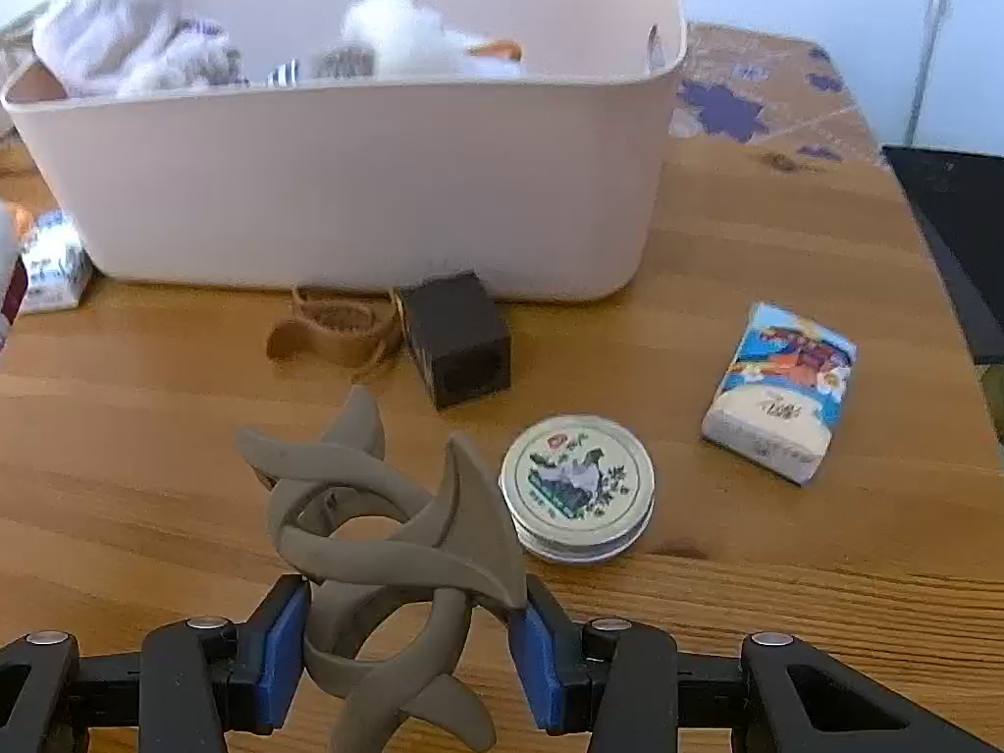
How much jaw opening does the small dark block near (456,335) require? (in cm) 4cm, roughly.
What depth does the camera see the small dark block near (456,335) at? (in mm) Around 266mm.
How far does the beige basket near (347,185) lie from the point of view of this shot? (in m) Maybe 0.26m.
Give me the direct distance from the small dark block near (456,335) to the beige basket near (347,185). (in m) I'd say 0.07m.
